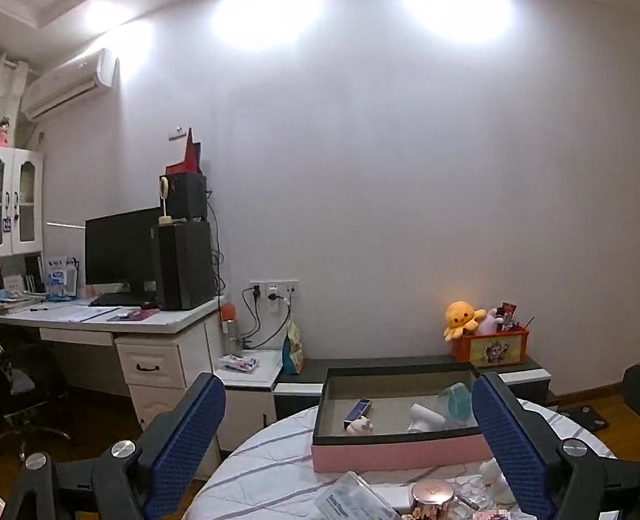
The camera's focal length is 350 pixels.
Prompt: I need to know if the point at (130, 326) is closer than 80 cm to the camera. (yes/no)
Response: no

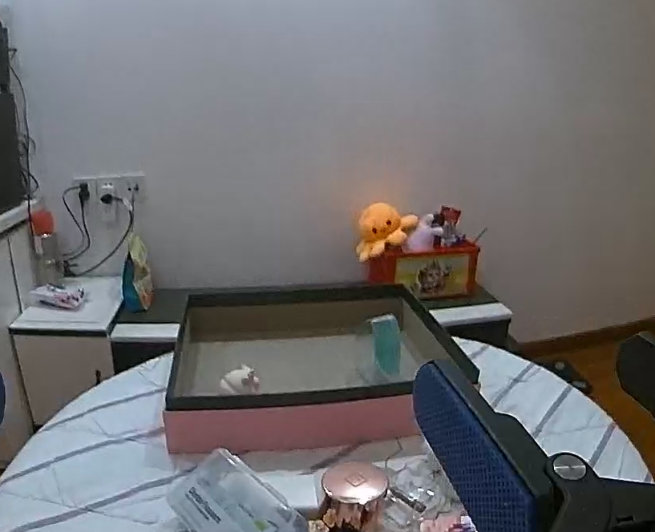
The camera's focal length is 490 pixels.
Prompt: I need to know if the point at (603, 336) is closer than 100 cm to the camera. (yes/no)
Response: no

